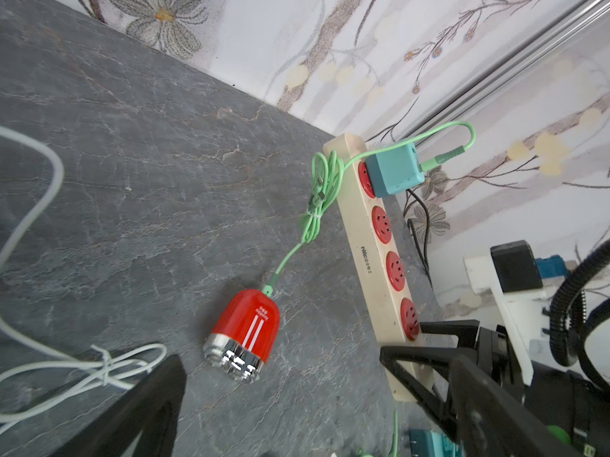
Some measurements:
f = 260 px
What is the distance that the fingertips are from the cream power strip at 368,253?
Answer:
From the end effector fingertips to the cream power strip at 368,253 it is 15.1 cm.
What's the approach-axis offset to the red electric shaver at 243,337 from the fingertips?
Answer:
Depth-wise, along the approach, the red electric shaver at 243,337 lies in front of the fingers by 8.6 cm.
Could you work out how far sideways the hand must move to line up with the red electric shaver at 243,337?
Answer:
The lateral move that lines the hand up with the red electric shaver at 243,337 is 6.3 cm to the left.
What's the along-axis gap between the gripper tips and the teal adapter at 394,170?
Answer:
Projected onto the approach axis, the distance from the fingertips to the teal adapter at 394,170 comes to 17.4 cm.
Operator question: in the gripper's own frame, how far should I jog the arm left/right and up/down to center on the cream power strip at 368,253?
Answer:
In the tool frame, pointing the fingers straight at the cream power strip at 368,253 calls for a shift of 4.5 cm to the right and 4.1 cm down.
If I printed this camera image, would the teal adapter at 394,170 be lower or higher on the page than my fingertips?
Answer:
In the camera image, the teal adapter at 394,170 appears higher than the fingertips.
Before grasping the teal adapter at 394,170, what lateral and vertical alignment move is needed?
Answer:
The end effector points straight at the teal adapter at 394,170 after shifting 7.0 cm to the right and 2.3 cm up.
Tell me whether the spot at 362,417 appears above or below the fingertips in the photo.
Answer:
In the photo, the spot at 362,417 is below the fingertips.
